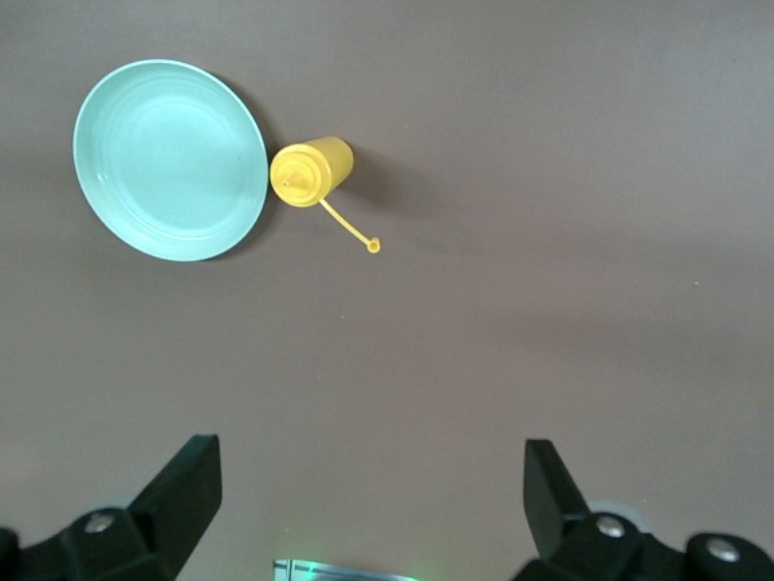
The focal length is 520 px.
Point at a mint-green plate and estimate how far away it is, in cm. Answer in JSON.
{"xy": [171, 161], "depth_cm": 53.4}
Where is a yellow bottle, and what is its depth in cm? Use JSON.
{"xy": [307, 171], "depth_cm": 38.6}
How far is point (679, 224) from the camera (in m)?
0.529
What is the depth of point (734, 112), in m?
0.495
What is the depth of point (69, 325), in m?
0.605
